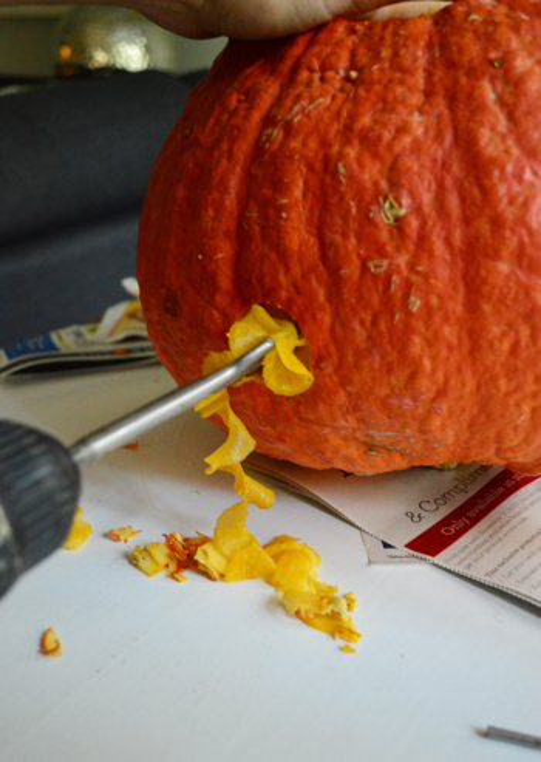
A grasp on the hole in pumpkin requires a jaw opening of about 1.4 inches.
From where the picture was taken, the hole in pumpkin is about 19.4 inches away.
